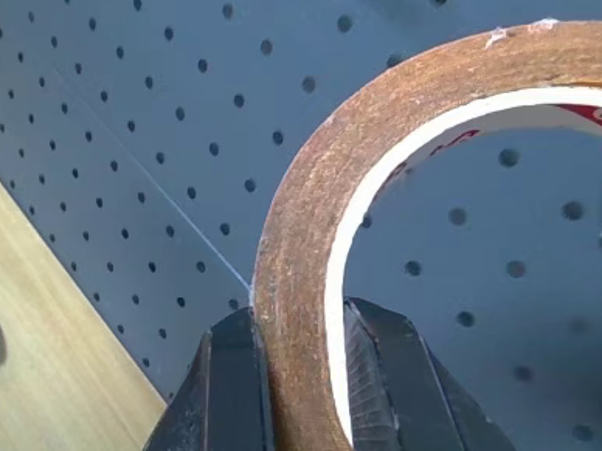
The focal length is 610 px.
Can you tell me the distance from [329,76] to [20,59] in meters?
0.192

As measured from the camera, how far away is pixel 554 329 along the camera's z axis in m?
0.187

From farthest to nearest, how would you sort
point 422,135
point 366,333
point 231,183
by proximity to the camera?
1. point 231,183
2. point 422,135
3. point 366,333

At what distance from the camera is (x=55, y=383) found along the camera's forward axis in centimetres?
27.8

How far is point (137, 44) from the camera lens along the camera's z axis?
0.856 feet

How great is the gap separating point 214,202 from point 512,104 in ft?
0.528

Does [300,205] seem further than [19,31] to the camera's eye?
No

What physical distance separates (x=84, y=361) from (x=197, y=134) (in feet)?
0.434

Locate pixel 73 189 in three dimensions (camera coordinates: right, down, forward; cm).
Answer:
(-11.6, -1.8, 30.7)

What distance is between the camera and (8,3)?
0.310m

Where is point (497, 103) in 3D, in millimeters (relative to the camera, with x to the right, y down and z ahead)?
(32, -20, 108)

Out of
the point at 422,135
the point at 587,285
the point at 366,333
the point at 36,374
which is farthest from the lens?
the point at 36,374

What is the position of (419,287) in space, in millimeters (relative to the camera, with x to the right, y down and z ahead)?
(40, 21, 211)

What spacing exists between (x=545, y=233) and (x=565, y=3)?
2.41 inches

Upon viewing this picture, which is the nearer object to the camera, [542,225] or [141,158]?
[542,225]

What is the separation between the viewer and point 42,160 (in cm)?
32.0

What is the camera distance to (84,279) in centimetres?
31.7

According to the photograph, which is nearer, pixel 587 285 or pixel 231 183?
pixel 587 285

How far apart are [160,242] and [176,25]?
0.093m

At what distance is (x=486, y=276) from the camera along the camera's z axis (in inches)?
7.70

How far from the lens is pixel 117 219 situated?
0.291 meters

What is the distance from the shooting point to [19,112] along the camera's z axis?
0.326 metres

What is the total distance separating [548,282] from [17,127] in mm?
279
